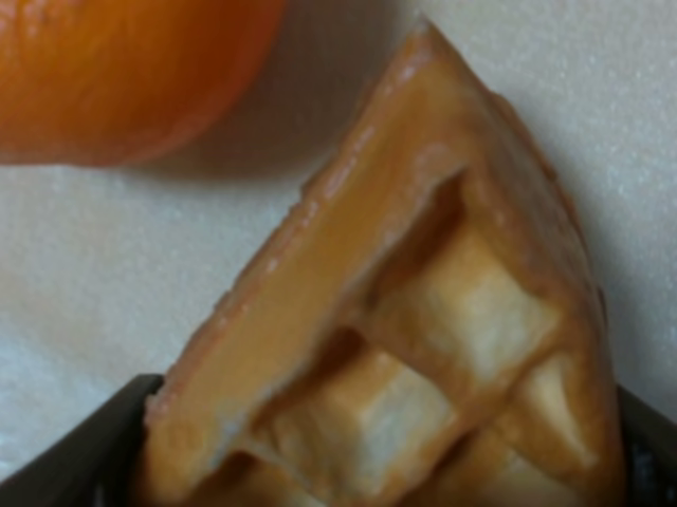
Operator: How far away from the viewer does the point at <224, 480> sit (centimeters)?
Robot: Close to 8.1 centimeters.
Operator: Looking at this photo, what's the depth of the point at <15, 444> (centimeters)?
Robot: 13.7 centimeters from the camera.
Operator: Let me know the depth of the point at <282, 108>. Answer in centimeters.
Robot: It's 11.8 centimeters away.
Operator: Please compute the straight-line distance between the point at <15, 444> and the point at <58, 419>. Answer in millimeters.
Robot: 12 millimeters or so.
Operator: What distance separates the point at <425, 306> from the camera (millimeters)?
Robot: Its depth is about 78 millimeters.
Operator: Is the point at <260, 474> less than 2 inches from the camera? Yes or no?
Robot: No.
